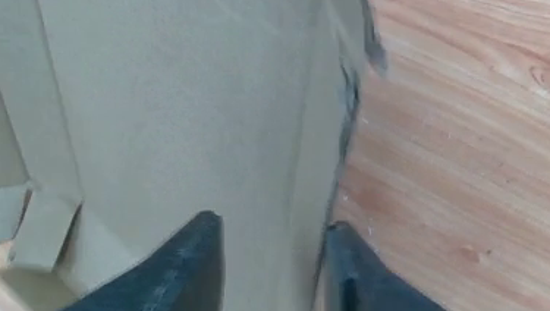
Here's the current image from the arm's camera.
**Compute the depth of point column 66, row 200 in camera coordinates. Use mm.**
309 millimeters

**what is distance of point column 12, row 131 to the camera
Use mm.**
283 millimeters

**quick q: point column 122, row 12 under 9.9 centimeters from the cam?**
nope

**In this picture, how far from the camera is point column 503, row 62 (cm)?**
31.2 centimeters

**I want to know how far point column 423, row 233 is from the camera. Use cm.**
29.5 centimeters

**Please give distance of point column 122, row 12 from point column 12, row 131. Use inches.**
4.9 inches

